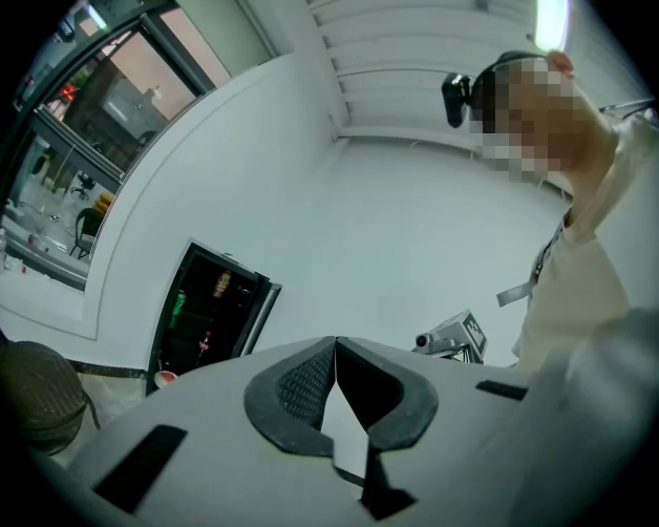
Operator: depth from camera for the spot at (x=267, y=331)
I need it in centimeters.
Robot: Roughly 100.3 centimeters from the viewpoint.
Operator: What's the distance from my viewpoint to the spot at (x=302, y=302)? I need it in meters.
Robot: Looks like 1.004 meters.
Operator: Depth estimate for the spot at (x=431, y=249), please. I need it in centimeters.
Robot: Somewhere near 87.2 centimeters.
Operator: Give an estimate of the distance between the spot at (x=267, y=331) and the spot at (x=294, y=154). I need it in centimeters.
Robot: Straight line: 139.0 centimeters.
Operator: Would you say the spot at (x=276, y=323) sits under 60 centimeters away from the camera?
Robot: No.
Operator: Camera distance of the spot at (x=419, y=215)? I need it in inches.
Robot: I'd estimate 38.4 inches.
